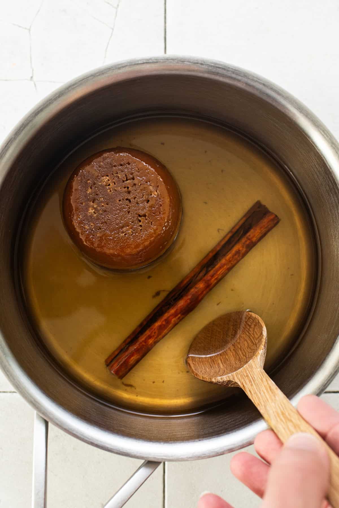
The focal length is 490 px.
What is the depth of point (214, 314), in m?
0.269
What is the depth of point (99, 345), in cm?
26.7
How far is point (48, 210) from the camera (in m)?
0.271
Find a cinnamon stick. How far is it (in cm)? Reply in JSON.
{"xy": [192, 288], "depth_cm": 26.2}
